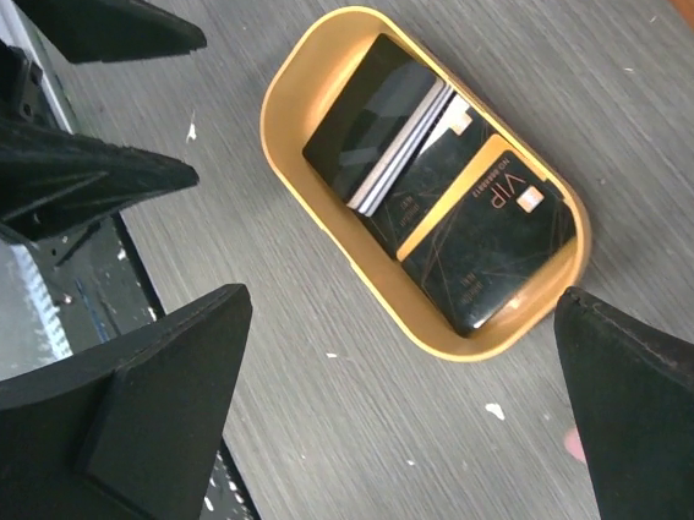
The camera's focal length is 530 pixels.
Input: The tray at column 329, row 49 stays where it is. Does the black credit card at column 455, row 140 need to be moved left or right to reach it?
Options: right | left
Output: left
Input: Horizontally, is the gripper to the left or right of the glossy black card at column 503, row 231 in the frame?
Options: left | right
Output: left
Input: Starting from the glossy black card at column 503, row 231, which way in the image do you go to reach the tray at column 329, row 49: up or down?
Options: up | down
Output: up
